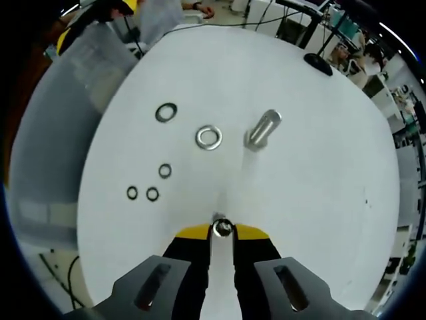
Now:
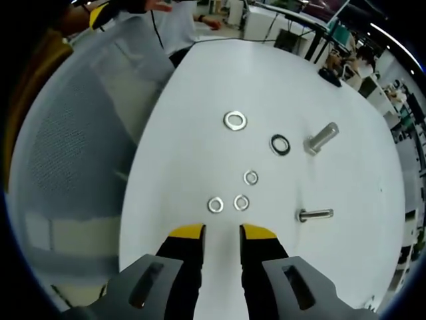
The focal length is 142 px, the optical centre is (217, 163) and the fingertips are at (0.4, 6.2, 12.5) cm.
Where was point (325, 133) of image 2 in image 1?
[265, 123]
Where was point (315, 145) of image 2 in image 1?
[257, 138]
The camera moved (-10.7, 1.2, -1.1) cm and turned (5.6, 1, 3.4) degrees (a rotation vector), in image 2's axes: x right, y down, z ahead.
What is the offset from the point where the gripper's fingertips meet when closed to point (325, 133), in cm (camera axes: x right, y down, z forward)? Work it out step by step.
Match in image 1: (265, 123)
Lens distortion: too large to triangulate
Depth ~ 15.1 cm
Right of the camera ~ 14.9 cm
Down from the camera ~ -4.2 cm
Offset = (right, down, depth) - fingertips = (14.9, -4.2, 15.1) - (0.4, 6.2, 12.5) = (14.5, -10.4, 2.6) cm
If I closed now, would that point be between the fingertips? no
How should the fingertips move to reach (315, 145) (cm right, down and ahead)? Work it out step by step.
Match in image 1: (257, 138)
Lens distortion: too large to triangulate
Depth ~ 17.7 cm
Right of the camera ~ 14.9 cm
Down from the camera ~ -2.8 cm
Offset = (right, down, depth) - fingertips = (14.9, -2.8, 17.7) - (0.4, 6.2, 12.5) = (14.5, -9.0, 5.2) cm
If I closed now, would that point be between the fingertips? no
